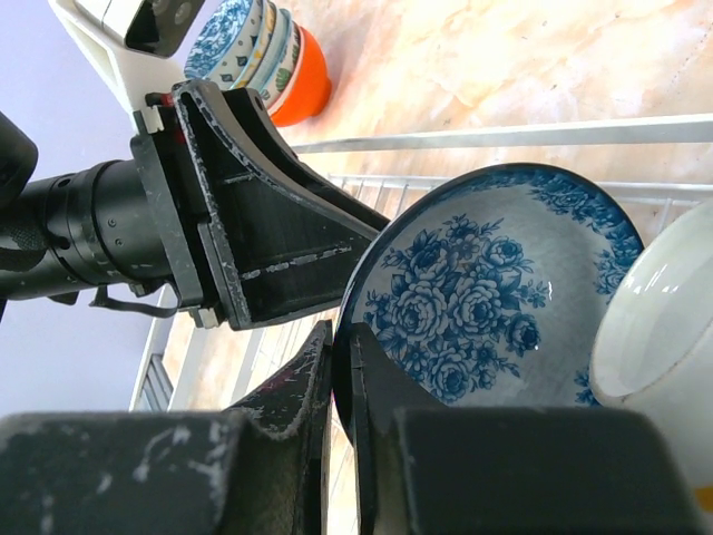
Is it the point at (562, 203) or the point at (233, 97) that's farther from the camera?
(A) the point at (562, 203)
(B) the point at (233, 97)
B
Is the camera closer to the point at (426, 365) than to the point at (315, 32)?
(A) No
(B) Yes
B
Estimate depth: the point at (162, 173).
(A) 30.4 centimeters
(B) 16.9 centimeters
B
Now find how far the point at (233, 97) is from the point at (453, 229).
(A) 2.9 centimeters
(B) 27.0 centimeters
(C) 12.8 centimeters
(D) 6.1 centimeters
C
